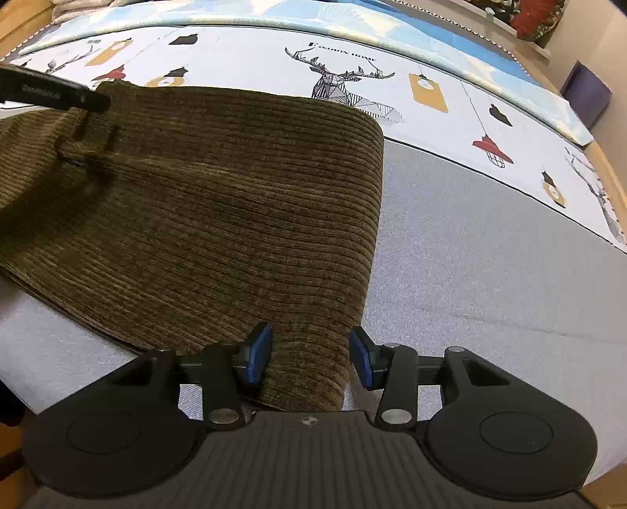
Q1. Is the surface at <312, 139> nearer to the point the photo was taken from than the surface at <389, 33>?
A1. Yes

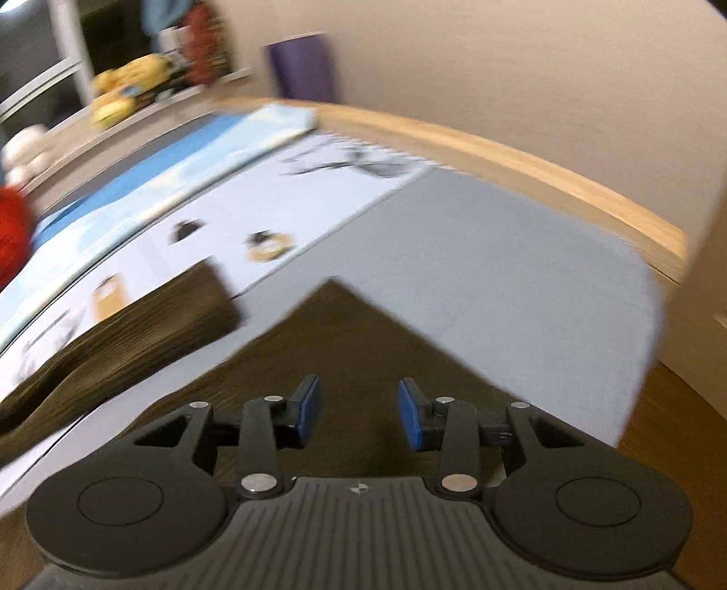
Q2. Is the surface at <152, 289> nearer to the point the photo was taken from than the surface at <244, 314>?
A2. No

